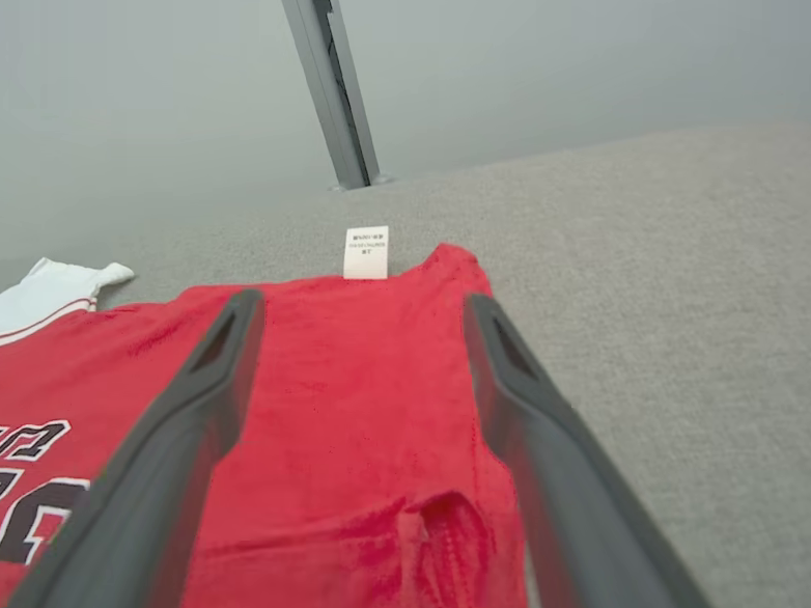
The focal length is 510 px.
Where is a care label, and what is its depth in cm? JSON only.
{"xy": [365, 240], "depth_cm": 29.3}
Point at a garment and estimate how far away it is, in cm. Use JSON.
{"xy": [360, 551], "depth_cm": 16.7}
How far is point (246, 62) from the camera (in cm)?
65.5
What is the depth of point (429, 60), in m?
0.631
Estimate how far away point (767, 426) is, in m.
0.177
